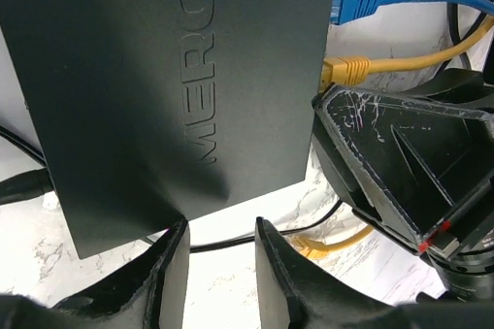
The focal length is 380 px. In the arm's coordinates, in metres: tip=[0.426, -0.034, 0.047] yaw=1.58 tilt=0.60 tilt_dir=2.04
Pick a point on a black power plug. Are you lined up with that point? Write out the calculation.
Black power plug: pixel (6, 191)
Where the gripper would land if lowered vertically: (208, 213)
Offset right in the picture ≈ -0.067 m
Offset up in the picture ≈ 0.023 m
Picture right, in the arm's axes = (cos(yaw), sin(yaw)) = (cos(1.58), sin(1.58)) = (-0.009, 1.000)
Picture up, in the arm's axes = (-sin(yaw), cos(yaw)) = (-1.000, -0.009)
Move = offset right × picture right + offset up × picture up = -0.067 × (-0.009, 1.000) + 0.023 × (-1.000, -0.009) = (-0.022, -0.067) m
Goal = tip + move = (0.426, -0.034) + (-0.022, -0.067) = (0.404, -0.101) m
Distance to move = √((-0.022)² + (-0.067)²) = 0.071 m
Lined up (within 0.02 m)? 0.071 ≥ 0.02, so no
